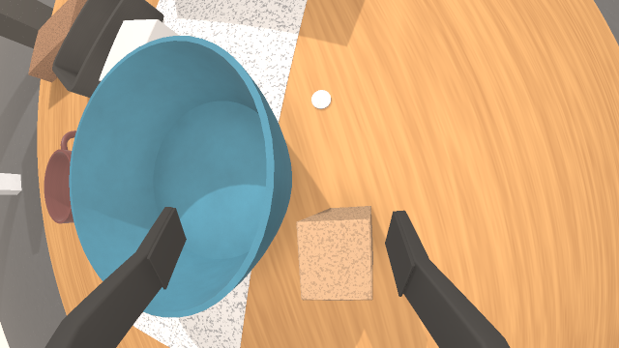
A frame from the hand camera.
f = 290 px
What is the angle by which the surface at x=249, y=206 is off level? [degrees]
0 degrees.

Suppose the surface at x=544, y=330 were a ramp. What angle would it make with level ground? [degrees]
0 degrees.

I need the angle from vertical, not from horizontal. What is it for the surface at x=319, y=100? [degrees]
90 degrees.

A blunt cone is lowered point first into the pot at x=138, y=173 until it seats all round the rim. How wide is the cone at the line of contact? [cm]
22 cm.

